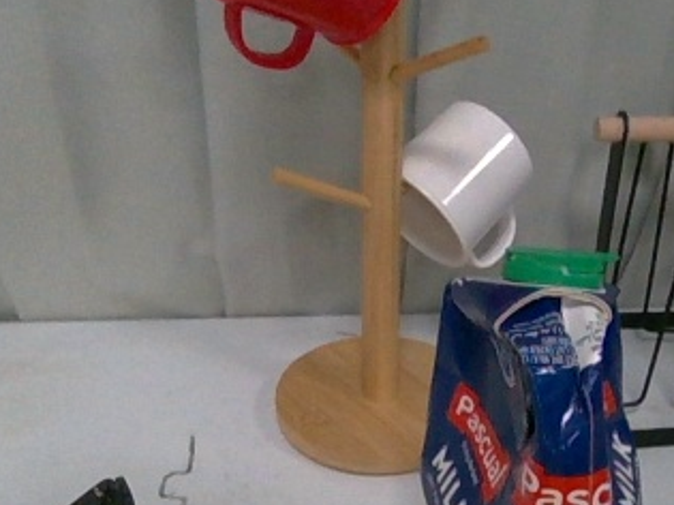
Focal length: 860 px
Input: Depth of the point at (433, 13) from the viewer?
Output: About 0.474 m
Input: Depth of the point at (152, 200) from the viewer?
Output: About 0.547 m
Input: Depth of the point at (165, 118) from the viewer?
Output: About 0.517 m
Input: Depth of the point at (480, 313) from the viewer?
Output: About 0.247 m
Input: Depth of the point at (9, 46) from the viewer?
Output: About 0.489 m
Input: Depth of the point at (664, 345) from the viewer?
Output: About 0.569 m
